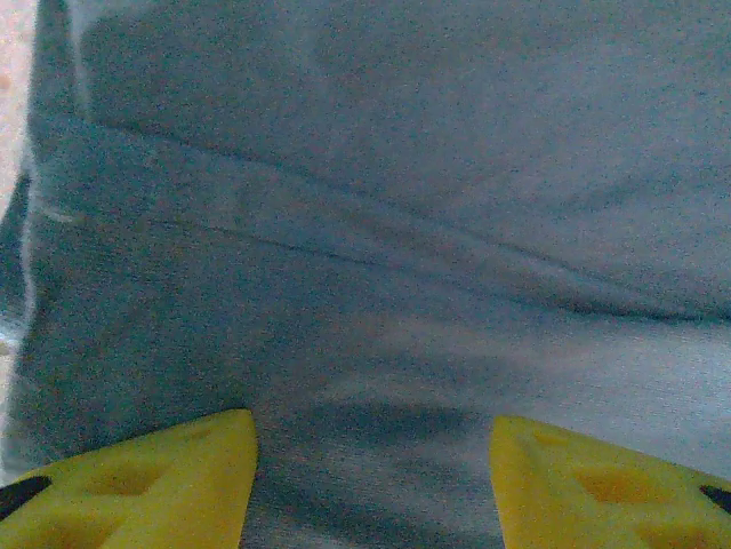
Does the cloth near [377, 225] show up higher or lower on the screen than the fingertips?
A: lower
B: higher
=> B
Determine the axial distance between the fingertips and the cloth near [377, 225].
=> 1.1 in
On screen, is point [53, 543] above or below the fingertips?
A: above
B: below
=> B
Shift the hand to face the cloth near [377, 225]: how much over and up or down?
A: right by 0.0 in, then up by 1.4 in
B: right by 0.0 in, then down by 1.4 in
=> A
